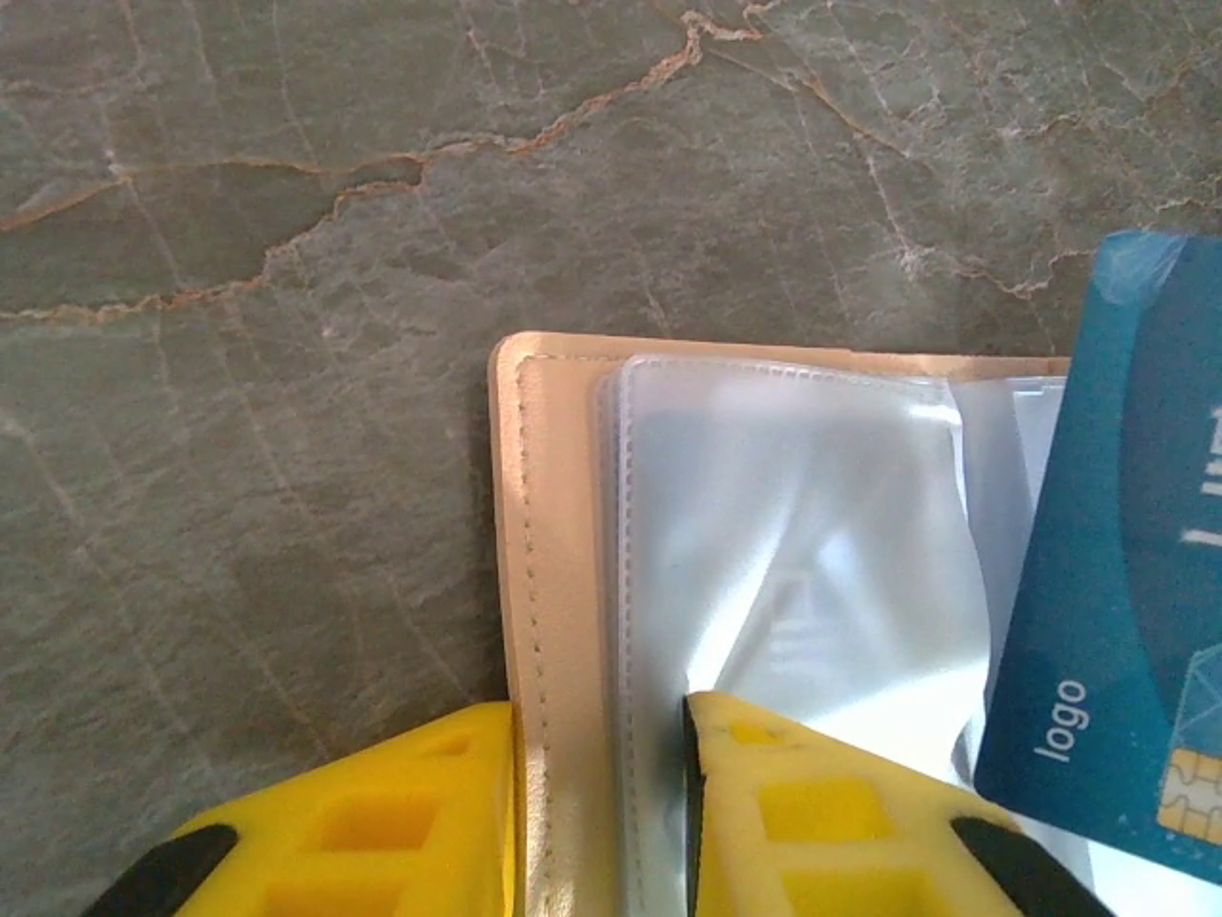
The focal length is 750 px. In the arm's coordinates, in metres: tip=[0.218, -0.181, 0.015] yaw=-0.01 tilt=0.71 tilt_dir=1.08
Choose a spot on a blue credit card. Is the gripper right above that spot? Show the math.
Blue credit card: at (1100, 749)
Going straight down, the gripper lands at: (609, 737)
Offset right in the image ≈ 0.061 m
Offset up in the image ≈ -0.002 m
Image right, in the arm's axes = (cos(yaw), sin(yaw)) = (cos(-0.01), sin(-0.01)) = (1.000, -0.010)
Image up, in the arm's axes = (-sin(yaw), cos(yaw)) = (0.010, 1.000)
Move = offset right * image right + offset up * image up = 0.061 * (1.000, -0.010) + (-0.002) * (0.010, 1.000) = (0.061, -0.003) m
New position = tip + move = (0.218, -0.181) + (0.061, -0.003) = (0.279, -0.184) m
Distance to move = sqrt(0.061^2 + (-0.003)^2) = 0.061 m
Lined up (within 0.02 m)? 0.061 >= 0.02, so no
